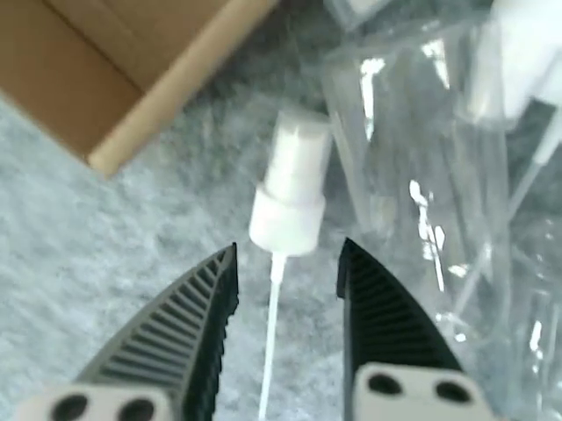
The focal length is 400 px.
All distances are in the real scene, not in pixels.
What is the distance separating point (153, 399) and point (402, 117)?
0.332 feet

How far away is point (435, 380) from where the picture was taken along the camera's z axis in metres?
0.07

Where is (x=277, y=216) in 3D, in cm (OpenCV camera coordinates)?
(-0.1, 0.0, 11.3)

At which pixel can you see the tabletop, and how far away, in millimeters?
[79,245], 150 millimeters

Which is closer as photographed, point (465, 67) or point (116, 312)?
point (465, 67)

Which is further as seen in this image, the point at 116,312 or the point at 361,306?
the point at 116,312

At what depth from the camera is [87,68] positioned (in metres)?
0.10

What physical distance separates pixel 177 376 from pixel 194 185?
7.2 centimetres

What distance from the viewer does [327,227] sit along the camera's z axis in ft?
0.47

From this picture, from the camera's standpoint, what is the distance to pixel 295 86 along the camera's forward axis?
120 mm

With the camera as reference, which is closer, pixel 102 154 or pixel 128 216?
pixel 102 154

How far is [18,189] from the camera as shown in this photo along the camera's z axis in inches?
5.47

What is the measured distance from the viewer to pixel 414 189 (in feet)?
0.44

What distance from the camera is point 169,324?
9.3cm

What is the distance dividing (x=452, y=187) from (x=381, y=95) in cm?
4.1

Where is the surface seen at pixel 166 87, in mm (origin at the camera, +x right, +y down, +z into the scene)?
(-19, -21, 67)

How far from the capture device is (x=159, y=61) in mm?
113
